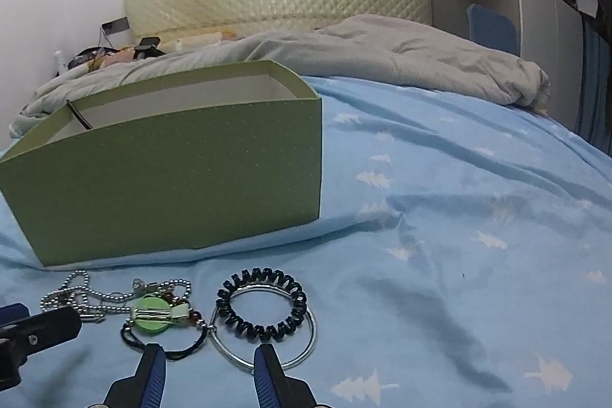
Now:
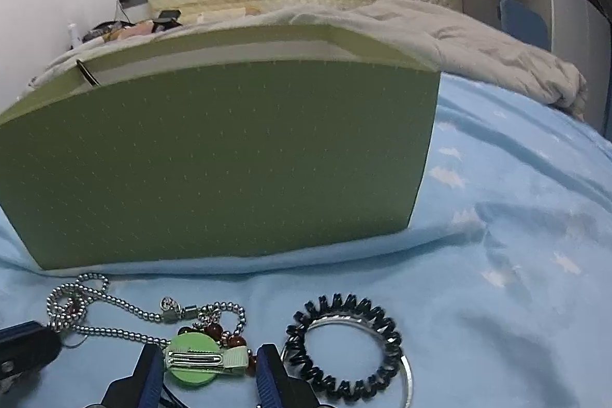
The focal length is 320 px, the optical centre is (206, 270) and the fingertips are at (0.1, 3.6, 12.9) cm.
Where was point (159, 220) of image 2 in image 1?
[130, 224]
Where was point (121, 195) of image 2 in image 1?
[104, 207]
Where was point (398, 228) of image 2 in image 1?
[309, 220]
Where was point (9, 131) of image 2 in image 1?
[22, 163]
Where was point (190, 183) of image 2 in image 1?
[151, 196]
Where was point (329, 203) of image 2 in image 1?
[250, 204]
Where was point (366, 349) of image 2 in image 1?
[278, 305]
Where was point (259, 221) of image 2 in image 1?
[200, 221]
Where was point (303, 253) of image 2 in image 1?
[235, 243]
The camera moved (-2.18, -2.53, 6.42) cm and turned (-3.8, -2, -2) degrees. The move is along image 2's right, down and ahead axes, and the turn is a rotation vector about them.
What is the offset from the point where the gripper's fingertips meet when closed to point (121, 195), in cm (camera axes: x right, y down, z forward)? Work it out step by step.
Same point in image 1: (104, 207)
Lens distortion: too large to triangulate
Depth ~ 15.7 cm
Right of the camera ~ -4.3 cm
Down from the camera ~ -3.9 cm
Offset = (right, down, depth) - fingertips = (-4.3, -3.9, 15.7) - (0.1, 3.6, 12.9) = (-4.4, -7.5, 2.8) cm
If I closed now, would that point be between the fingertips? no
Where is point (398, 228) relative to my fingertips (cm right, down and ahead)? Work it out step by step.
Same point in image 1: (309, 220)
Lens distortion: too large to triangulate
Depth ~ 15.6 cm
Right of the camera ~ 10.9 cm
Down from the camera ~ -2.4 cm
Offset = (right, down, depth) - fingertips = (10.9, -2.4, 15.6) - (0.1, 3.6, 12.9) = (10.8, -6.0, 2.7) cm
If I closed now, would that point be between the fingertips? no
